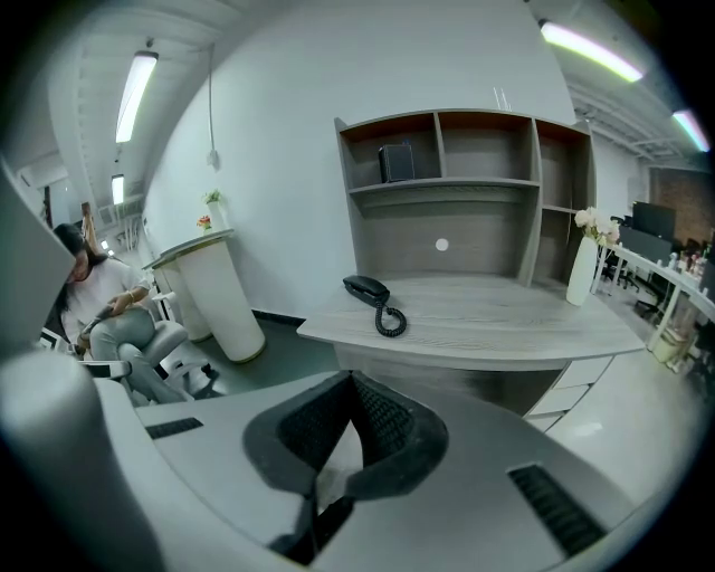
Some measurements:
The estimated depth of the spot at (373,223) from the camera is 67.5 cm.
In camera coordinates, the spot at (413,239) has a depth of 64.8 cm.
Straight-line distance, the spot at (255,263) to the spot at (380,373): 105.4 cm.
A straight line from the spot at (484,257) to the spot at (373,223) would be 47.2 cm long.
